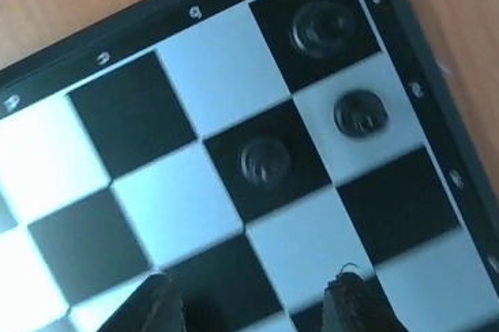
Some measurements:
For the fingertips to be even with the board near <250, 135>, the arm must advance 76 millimeters.
